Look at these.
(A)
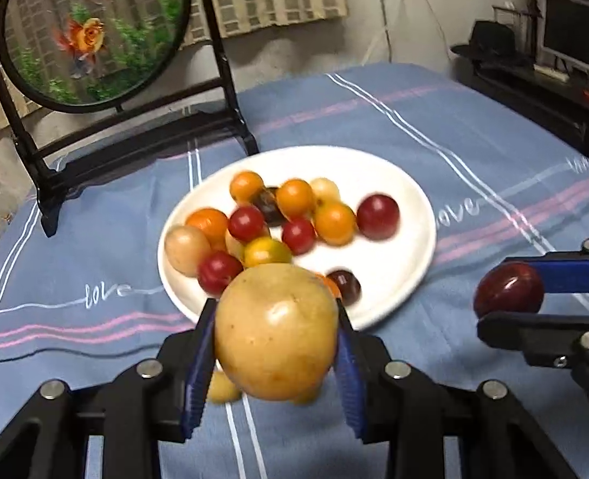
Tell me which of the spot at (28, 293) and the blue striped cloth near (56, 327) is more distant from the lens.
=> My answer is the spot at (28, 293).
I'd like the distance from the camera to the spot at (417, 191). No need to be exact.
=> About 30 cm.
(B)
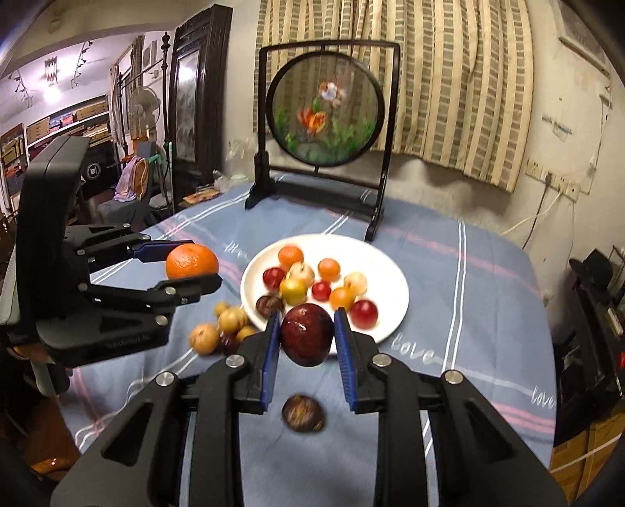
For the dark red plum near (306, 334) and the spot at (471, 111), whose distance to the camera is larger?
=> That would be the spot at (471, 111).
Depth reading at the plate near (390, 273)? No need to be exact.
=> 39 cm or so.
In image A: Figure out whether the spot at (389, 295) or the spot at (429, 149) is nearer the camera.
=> The spot at (389, 295) is closest.
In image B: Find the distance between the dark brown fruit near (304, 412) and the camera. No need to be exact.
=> Looks like 21 cm.
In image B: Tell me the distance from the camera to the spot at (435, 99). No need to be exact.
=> The spot at (435, 99) sits about 73 cm away.
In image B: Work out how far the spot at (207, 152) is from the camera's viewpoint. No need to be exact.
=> It's 148 cm away.
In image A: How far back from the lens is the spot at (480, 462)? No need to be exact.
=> Somewhere near 5 cm.
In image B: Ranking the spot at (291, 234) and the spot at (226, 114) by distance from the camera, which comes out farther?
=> I'd go with the spot at (226, 114).
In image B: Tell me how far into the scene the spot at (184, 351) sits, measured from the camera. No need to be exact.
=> Depth: 27 cm.
